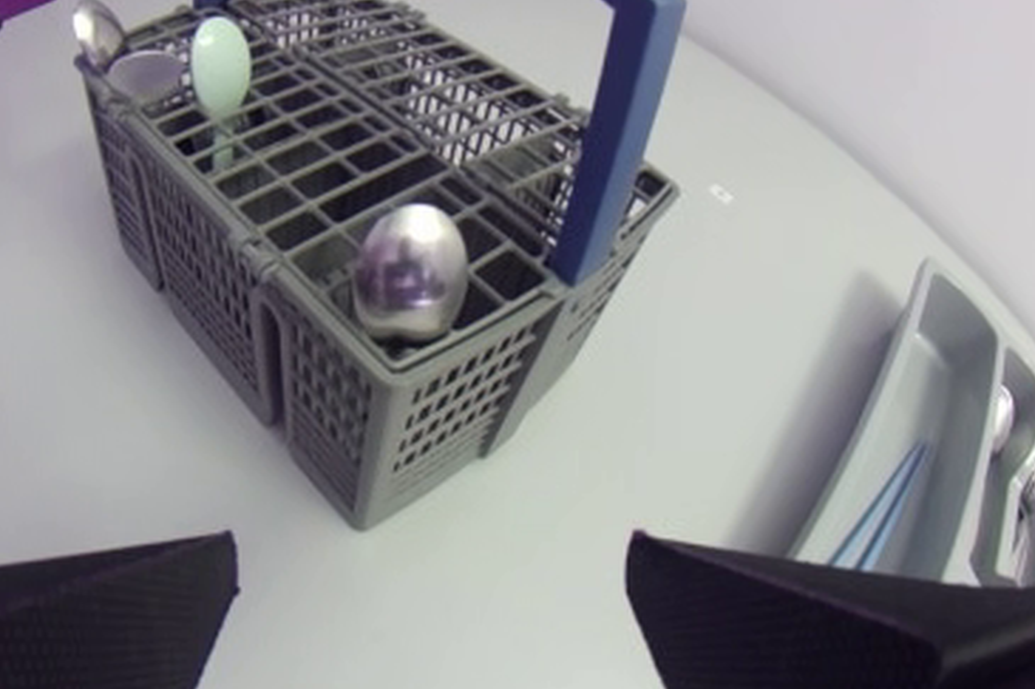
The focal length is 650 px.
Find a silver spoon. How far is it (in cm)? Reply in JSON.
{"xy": [412, 267], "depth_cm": 15.0}
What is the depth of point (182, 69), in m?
0.198
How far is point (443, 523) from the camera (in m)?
0.266
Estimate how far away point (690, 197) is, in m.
0.432
